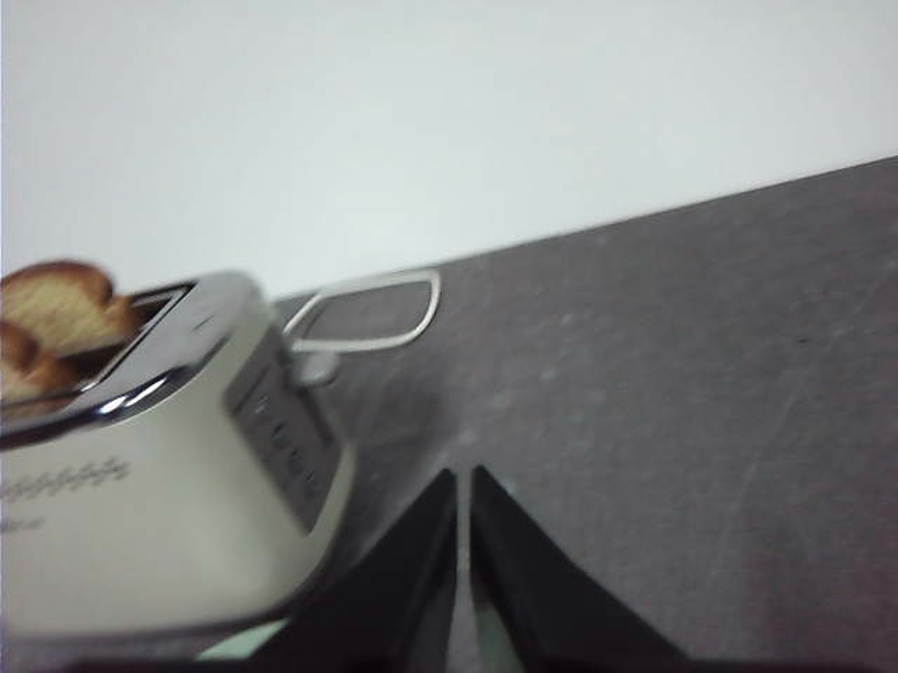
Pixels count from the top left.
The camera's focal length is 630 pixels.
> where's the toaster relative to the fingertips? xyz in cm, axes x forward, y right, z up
(19.8, -14.4, -5.0)
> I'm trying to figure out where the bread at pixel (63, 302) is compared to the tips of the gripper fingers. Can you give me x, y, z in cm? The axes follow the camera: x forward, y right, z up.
(25.5, -23.7, 4.9)
